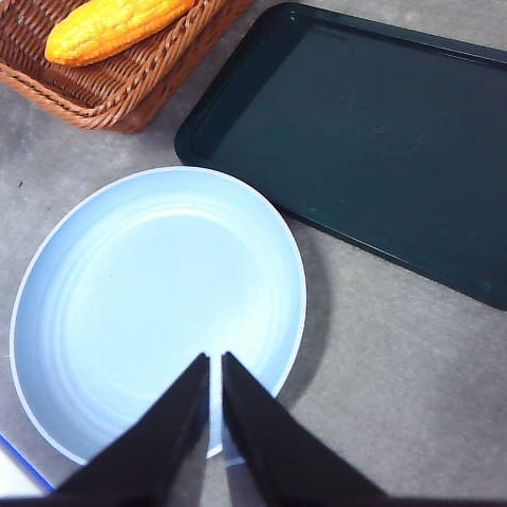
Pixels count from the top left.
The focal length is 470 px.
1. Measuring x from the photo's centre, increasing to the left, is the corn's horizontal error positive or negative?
positive
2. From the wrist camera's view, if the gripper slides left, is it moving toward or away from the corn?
toward
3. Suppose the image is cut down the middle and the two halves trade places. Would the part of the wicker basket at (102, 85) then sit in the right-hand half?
yes
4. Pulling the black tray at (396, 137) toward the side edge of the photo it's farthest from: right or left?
left
